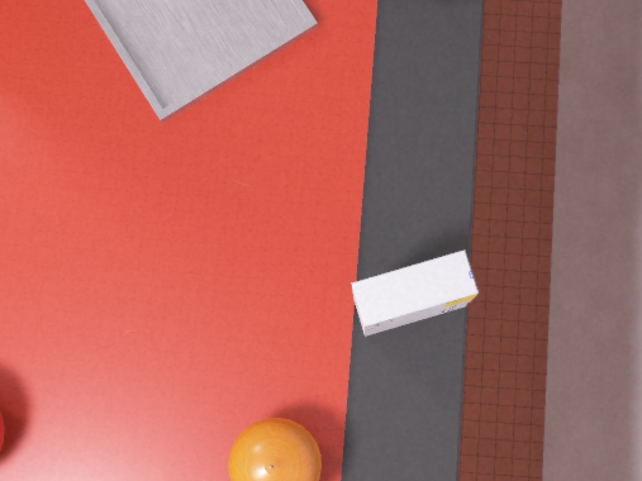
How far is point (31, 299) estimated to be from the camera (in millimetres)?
739

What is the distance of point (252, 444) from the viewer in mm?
667

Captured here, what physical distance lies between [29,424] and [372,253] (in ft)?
0.854

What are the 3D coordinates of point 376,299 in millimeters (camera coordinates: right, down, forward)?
(33, 35, 638)

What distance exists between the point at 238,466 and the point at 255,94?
0.854 feet

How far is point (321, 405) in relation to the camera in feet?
2.360

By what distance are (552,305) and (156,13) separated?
97.7cm

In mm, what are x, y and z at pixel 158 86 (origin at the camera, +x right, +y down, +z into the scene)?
(-115, -109, 756)

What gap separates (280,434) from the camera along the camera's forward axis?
2.195 ft

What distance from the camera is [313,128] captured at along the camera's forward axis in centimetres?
75.0

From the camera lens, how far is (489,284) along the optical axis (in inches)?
63.83

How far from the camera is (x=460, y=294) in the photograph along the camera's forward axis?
2.089ft

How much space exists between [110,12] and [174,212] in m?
0.154

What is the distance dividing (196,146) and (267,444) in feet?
0.719

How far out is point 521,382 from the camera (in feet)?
5.237

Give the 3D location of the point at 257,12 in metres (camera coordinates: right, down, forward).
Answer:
(-0.045, -0.163, 0.762)

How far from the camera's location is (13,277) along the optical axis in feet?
2.435
